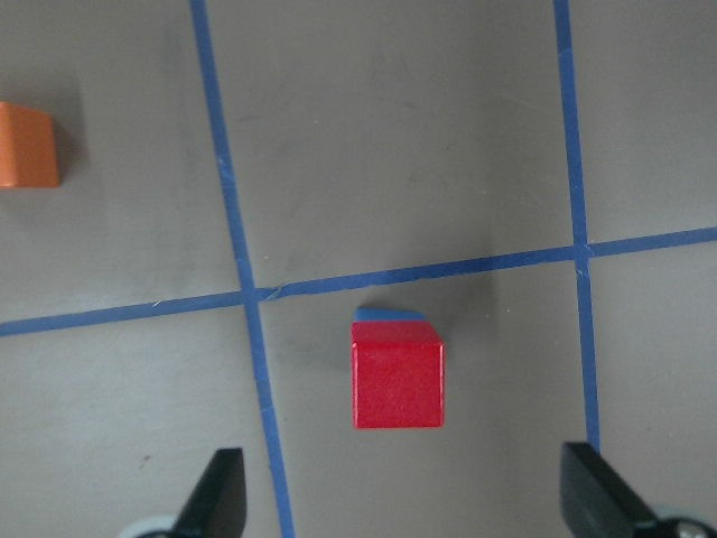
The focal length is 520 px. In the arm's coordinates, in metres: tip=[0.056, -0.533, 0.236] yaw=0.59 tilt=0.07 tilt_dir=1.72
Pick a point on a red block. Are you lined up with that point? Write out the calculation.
Red block: at (397, 355)
Where the gripper would land: (377, 367)
Gap right in the picture ≈ 0.010 m
Gap up in the picture ≈ 0.006 m
Picture right, in the arm's axes = (cos(yaw), sin(yaw)) = (cos(0.59), sin(0.59)) = (0.831, 0.556)
Picture up, in the arm's axes = (-sin(yaw), cos(yaw)) = (-0.556, 0.831)
Move = gap right × picture right + gap up × picture up = 0.010 × (0.831, 0.556) + 0.006 × (-0.556, 0.831) = (0.005, 0.011) m
Target = tip + move = (0.056, -0.533) + (0.005, 0.011) = (0.061, -0.522) m
Distance to move = √(0.005² + 0.011²) = 0.012 m
Lined up (within 0.02 m)? 0.012 < 0.02, so yes
